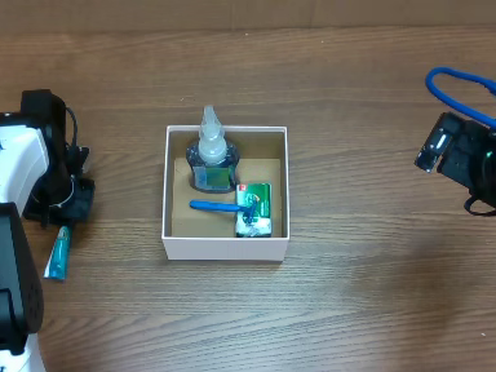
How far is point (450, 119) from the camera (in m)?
0.66
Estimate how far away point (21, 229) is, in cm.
53.3
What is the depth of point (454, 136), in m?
0.66
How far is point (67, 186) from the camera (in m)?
0.82
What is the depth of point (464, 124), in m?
0.64
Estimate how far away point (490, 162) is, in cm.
60.2
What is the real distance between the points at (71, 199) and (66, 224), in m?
0.04
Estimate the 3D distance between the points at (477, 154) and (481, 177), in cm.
2.8
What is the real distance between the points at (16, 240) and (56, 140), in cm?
23.4
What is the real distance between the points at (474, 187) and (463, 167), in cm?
2.7
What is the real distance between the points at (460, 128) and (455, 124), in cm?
1.7
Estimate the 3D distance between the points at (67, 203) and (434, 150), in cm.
49.6
